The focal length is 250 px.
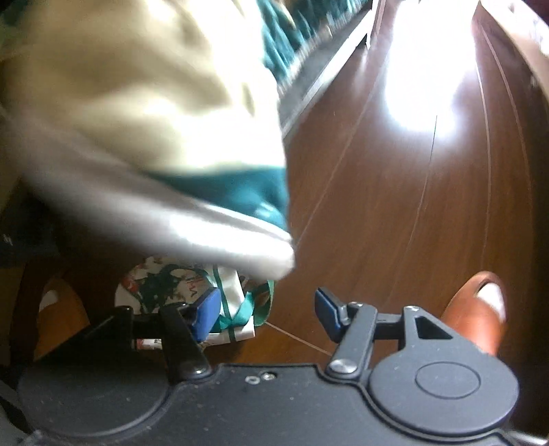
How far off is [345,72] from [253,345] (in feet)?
1.725

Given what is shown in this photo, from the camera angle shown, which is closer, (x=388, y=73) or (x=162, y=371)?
(x=162, y=371)

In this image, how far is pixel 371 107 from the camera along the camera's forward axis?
401 millimetres

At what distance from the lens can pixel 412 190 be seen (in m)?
0.347

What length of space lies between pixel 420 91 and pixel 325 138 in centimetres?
28.6

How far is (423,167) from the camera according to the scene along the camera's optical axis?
0.358 metres

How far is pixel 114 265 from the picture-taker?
0.343m

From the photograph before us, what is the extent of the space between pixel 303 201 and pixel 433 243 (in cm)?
20.7

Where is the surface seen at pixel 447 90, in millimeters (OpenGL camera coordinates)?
(429, 343, -423)

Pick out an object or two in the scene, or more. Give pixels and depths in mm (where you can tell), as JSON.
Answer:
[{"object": "wooden floor", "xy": [412, 206], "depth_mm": 340}, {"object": "cup", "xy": [185, 295]}]

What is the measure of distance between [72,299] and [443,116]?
0.757 m

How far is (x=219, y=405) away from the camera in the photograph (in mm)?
44

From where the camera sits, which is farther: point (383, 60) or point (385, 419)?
point (383, 60)

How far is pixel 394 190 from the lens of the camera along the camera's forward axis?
0.348 m

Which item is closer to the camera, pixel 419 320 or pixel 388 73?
pixel 419 320

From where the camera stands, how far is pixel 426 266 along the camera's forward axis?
312 millimetres

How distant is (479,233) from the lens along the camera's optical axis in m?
0.316

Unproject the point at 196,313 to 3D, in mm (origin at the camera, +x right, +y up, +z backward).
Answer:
(-28, -31, -94)
